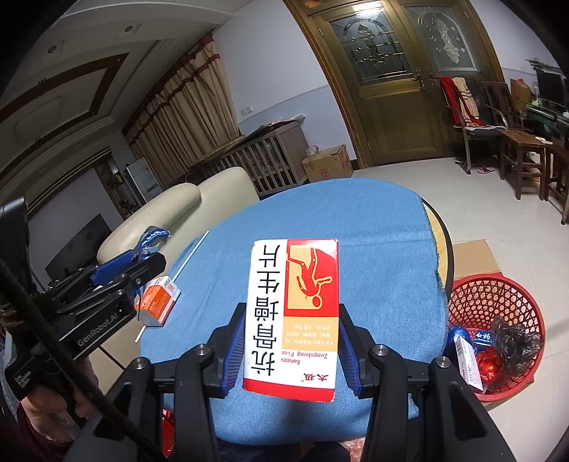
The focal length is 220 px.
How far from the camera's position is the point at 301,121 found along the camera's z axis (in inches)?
96.51

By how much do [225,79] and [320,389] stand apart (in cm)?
342.1

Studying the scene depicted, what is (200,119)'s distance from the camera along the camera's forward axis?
279.0 centimetres

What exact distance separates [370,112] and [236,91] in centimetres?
184.8

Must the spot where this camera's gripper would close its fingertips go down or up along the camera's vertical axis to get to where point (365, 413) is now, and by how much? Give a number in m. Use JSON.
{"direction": "down", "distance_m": 0.164}

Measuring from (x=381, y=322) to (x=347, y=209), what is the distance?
1.236ft

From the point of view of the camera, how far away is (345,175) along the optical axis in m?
2.365

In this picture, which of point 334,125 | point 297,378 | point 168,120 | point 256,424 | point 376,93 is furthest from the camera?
point 168,120

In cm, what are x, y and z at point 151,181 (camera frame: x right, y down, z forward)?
(-275.7, -137.0, 361.8)

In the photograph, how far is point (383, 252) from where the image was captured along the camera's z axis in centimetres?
40.0

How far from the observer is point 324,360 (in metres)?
0.088

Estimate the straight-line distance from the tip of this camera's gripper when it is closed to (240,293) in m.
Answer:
0.380

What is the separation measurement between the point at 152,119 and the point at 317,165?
3250mm

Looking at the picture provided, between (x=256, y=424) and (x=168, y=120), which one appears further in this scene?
(x=168, y=120)

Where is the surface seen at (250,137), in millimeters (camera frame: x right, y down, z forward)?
(-399, -1192, 2080)

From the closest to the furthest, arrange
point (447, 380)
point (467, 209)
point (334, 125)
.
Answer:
point (447, 380) → point (467, 209) → point (334, 125)

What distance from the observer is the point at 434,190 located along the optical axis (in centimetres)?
160.9

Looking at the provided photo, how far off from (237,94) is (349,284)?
3191mm

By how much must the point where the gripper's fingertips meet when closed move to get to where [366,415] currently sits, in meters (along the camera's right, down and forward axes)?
(0.096, 0.168, 0.068)

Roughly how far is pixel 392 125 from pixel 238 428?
9.565 ft

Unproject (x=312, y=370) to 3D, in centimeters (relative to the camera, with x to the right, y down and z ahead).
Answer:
(1.1, 5.5, 8.8)

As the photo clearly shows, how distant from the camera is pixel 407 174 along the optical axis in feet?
6.705

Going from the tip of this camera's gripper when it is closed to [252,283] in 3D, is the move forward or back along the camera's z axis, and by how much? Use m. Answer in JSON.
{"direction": "back", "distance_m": 0.020}

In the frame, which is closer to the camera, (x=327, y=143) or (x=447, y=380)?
(x=447, y=380)

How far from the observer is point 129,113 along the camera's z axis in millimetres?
2793

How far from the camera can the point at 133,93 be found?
2241 millimetres
